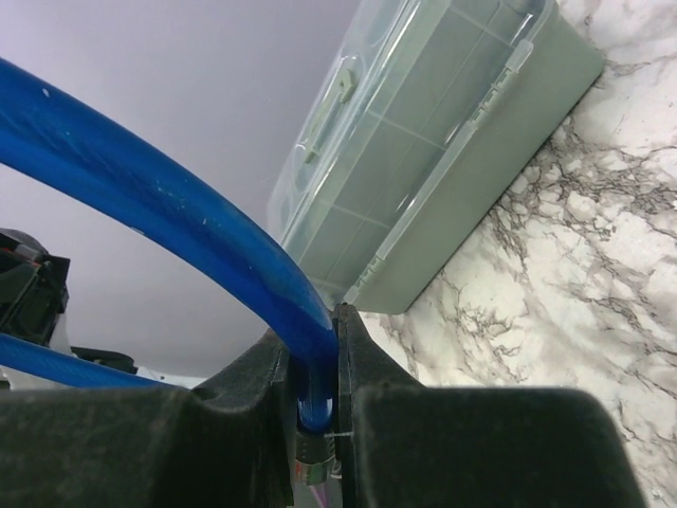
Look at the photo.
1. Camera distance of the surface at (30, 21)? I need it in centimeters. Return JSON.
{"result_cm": 57.9}
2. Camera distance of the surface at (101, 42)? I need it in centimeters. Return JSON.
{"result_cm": 61.0}
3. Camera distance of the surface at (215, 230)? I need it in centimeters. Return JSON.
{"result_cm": 7.3}
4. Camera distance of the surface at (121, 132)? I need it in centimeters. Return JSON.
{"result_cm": 6.4}
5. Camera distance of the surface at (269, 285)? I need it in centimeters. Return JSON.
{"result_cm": 8.2}
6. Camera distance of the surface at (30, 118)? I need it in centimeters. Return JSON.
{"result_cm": 5.8}
